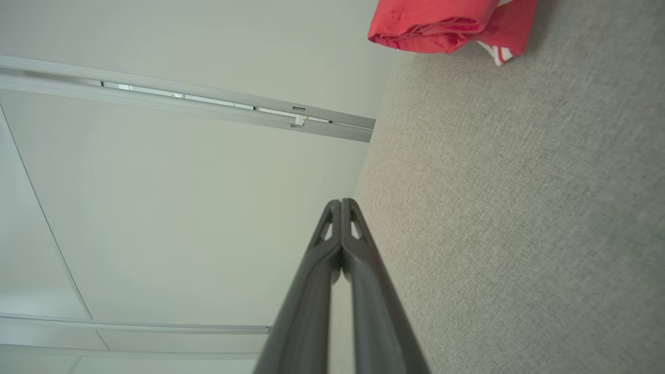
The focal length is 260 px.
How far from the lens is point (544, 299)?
13.3cm

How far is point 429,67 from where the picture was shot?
10.65 inches

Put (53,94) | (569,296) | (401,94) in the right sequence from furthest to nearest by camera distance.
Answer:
1. (53,94)
2. (401,94)
3. (569,296)

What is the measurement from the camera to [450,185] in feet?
0.690

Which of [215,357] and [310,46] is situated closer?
[310,46]

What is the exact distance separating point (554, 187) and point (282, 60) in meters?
0.580

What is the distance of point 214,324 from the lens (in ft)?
3.249

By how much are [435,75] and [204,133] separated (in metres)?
0.570

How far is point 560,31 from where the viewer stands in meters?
0.139

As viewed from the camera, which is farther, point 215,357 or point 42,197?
point 215,357

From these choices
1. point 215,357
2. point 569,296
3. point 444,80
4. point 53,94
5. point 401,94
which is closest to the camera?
point 569,296

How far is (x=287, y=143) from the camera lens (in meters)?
0.686

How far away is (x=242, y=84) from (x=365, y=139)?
1.135 feet

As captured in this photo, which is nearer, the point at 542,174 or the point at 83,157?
the point at 542,174

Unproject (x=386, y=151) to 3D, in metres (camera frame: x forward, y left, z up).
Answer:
(0.345, -0.075, 0.046)

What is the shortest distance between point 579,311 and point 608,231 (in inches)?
1.62

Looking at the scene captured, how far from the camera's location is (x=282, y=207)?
78.0 cm

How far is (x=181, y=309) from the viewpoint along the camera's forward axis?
92.4 cm

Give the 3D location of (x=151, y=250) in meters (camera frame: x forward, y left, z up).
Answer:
(0.786, 0.560, -0.204)

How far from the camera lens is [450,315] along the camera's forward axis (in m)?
0.194

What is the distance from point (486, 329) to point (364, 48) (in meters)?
0.600

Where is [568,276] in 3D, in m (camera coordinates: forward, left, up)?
(0.124, -0.120, -0.046)

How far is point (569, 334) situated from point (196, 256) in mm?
904
